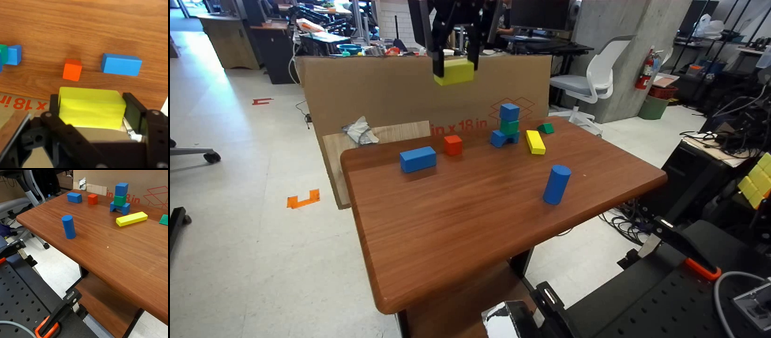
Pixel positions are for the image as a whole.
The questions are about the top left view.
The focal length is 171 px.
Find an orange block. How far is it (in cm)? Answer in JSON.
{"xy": [72, 70], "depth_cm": 29.7}
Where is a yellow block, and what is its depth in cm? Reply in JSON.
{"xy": [92, 108], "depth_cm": 15.3}
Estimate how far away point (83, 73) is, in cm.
33.4
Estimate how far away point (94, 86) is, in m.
0.34
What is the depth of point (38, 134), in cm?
11.5
